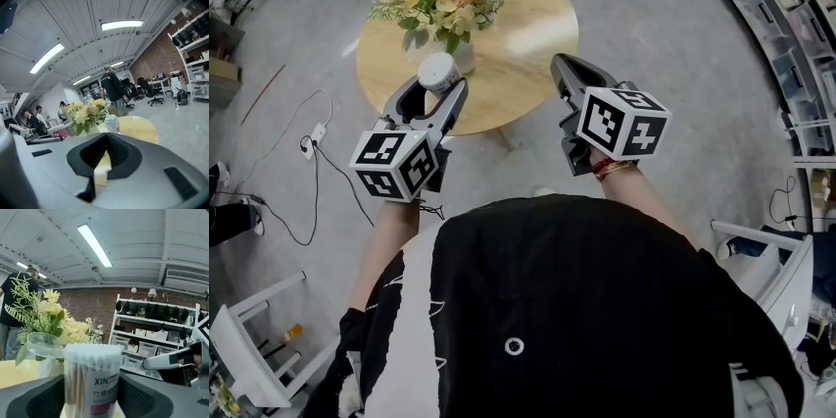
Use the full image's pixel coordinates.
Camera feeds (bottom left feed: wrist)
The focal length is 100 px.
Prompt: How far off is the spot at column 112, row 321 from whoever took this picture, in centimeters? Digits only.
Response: 327.5

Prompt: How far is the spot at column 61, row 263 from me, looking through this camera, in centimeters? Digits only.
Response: 303.4

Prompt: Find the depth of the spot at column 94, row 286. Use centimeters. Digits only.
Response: 372.9

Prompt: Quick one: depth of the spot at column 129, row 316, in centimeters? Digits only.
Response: 244.5

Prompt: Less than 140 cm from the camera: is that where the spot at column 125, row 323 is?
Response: Nope.

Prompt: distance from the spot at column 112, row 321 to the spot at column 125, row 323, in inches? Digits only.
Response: 19.0

